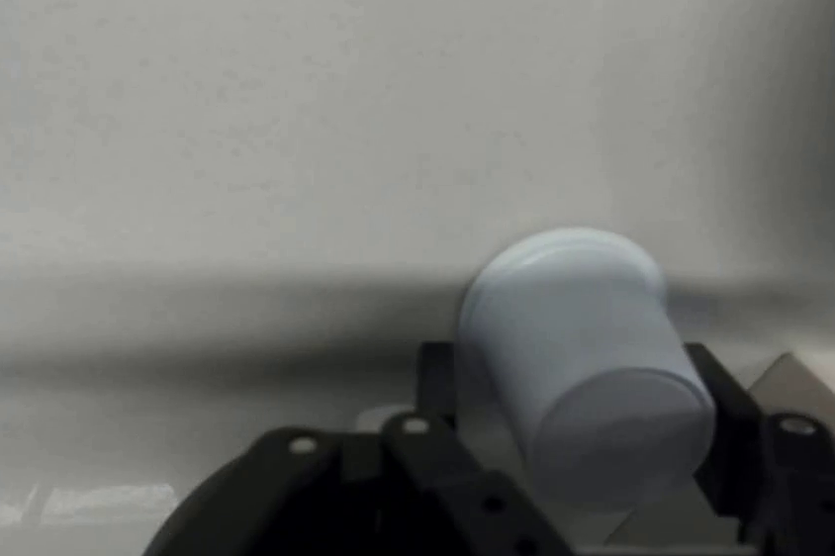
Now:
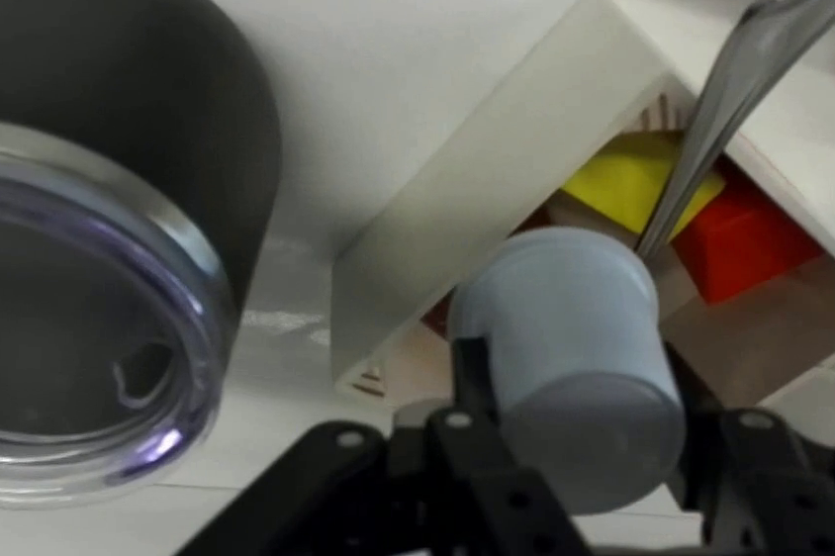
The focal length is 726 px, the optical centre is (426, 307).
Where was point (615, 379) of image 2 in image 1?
moved
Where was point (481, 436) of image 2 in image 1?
on the gripper
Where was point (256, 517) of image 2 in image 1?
on the gripper
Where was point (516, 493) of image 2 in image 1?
on the gripper
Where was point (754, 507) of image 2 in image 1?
on the gripper
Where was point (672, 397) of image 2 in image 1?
on the gripper
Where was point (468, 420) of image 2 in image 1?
on the gripper
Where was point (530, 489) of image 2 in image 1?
on the gripper
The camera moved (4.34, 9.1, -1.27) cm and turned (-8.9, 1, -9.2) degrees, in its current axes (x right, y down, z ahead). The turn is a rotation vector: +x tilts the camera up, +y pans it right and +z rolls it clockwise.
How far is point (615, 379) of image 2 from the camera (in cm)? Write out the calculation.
Match in image 1: it moved, so can't triangulate
Estimated depth ≈ 13.7 cm
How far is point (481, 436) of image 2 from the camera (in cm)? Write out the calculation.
Match in image 1: it moves with the camera, so can't triangulate
Estimated depth ≈ 12.1 cm
